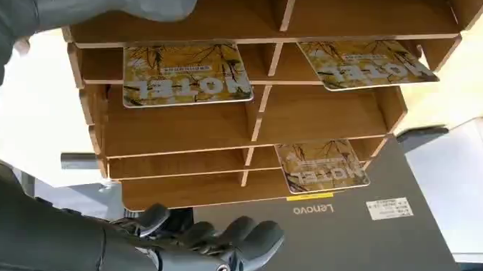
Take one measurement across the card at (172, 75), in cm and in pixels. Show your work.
True size ≈ 5.4 cm
Endpoints: (123, 78), (245, 71)
Apparent size = √((245 - 123)² + (78 - 71)²) = 122 px
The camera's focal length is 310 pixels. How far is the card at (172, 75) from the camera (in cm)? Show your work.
Depth = focal length · true size / apparent size = 310 · 5.4 / 122 = 13.7 cm
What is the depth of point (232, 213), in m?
0.452
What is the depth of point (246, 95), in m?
0.130
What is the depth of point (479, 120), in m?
0.538
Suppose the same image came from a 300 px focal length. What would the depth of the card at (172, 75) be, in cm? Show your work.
Depth = focal length · true size / apparent size = 300 · 5.4 / 122 = 13.3 cm
